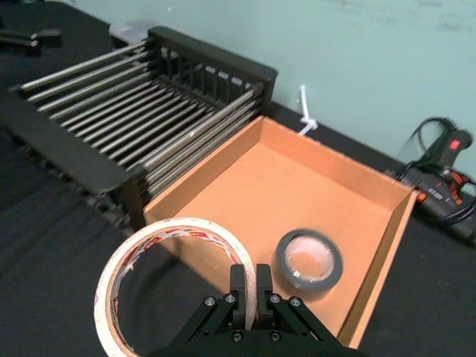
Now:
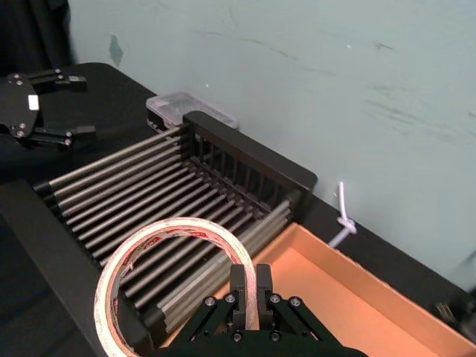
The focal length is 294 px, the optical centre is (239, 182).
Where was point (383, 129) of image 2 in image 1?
[334, 22]
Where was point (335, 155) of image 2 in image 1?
[295, 58]
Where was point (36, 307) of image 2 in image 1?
[29, 199]
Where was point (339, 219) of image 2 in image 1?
[302, 119]
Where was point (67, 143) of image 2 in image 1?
[33, 45]
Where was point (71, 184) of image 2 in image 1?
[44, 92]
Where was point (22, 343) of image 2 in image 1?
[23, 223]
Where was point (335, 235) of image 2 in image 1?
[298, 132]
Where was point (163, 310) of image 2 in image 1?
[146, 164]
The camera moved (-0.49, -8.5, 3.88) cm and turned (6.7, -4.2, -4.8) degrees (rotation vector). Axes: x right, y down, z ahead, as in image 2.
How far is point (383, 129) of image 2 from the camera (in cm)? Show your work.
In image 1: (334, 22)
Lens distortion: small
Corrected for the turn = (334, 22) rotated by (-6.7, 4.2, 4.8) degrees = (364, 69)
Shift in y = 69 - 129 = -60 px
Pixels from centre = 69 - 182 = -113 px
Depth = (focal length * move down - pixels from centre * move ahead) / shift = (294 * (-8.5) - (-113) * 3.88) / (-60) = (-2499 - (-438.44)) / (-60) = -2060.56 / (-60) = 34.3 cm
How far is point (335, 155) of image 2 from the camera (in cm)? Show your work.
In image 1: (295, 58)
Lens distortion: small
Corrected for the turn = (295, 58) rotated by (-6.7, 4.2, 4.8) degrees = (324, 101)
Shift in y = 101 - 155 = -54 px
Pixels from centre = 101 - 182 = -81 px
Depth = (focal length * move down - pixels from centre * move ahead) / shift = (294 * (-8.5) - (-81) * 3.88) / (-54) = (-2499 - (-314.28)) / (-54) = -2184.72 / (-54) = 40.5 cm
